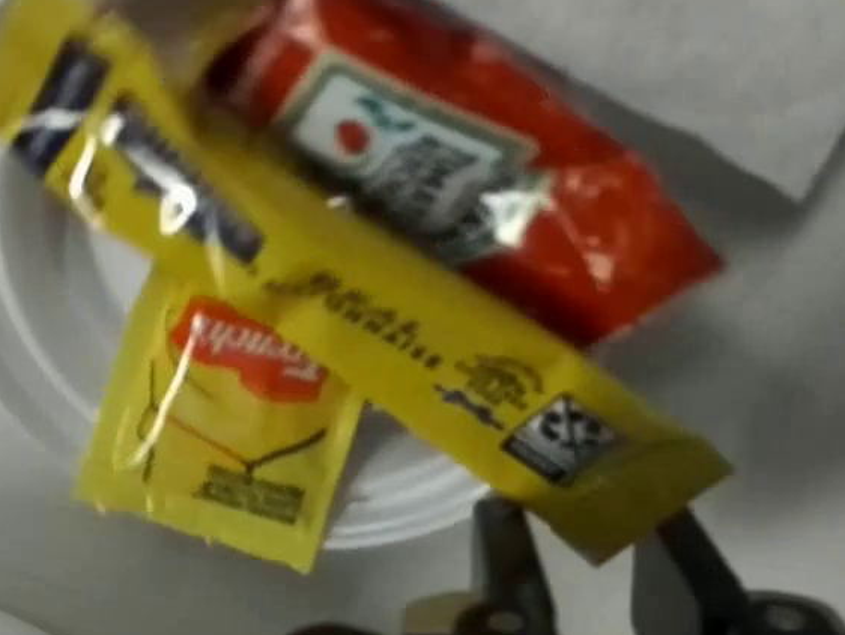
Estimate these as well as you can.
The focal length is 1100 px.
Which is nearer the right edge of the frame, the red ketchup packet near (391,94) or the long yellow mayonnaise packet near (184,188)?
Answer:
The red ketchup packet.
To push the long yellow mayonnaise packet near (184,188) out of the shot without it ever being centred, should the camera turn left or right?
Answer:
Right.
